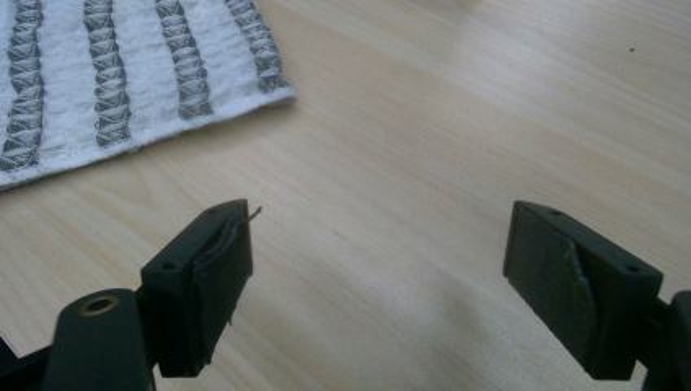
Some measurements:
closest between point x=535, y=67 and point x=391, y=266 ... point x=391, y=266
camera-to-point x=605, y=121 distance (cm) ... 16
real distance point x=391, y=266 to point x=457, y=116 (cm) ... 8
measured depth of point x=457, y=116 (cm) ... 16
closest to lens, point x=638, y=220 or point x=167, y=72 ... point x=638, y=220
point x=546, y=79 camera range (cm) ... 17
